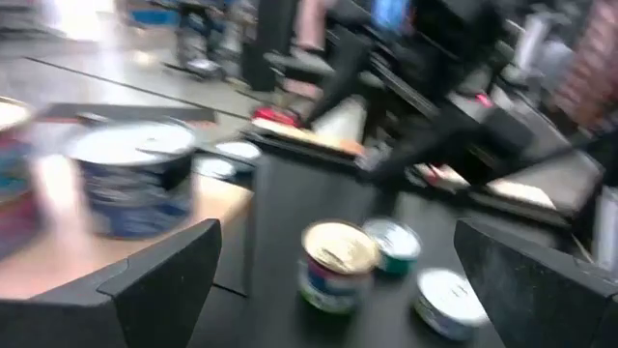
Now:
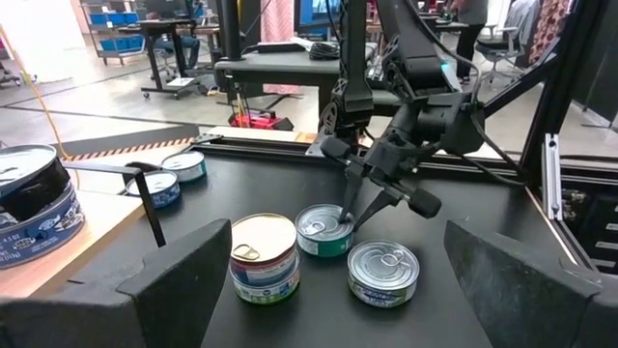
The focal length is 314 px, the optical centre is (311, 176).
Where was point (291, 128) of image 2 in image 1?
[312, 131]
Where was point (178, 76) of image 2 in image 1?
[200, 58]
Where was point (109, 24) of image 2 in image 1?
out of view
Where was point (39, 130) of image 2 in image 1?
[57, 87]
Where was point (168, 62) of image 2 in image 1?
[192, 42]
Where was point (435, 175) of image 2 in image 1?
[484, 209]
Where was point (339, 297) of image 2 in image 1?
[405, 318]
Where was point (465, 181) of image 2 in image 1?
[515, 221]
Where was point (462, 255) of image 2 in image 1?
on the gripper
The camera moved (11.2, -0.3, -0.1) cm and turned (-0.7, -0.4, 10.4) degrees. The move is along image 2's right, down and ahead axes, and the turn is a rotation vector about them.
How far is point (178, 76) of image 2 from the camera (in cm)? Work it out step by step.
Same point in image 1: (200, 58)
Lens distortion: small
With the camera's turn undone = (200, 58) rotated by (0.7, 0.4, -10.4) degrees = (182, 76)
Shift in x = 182 - 178 = 4 px, too small to triangulate
Depth ≈ 454.1 cm
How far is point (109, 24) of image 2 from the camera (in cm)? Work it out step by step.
Same point in image 1: out of view, so can't triangulate
Depth ≈ 506.4 cm
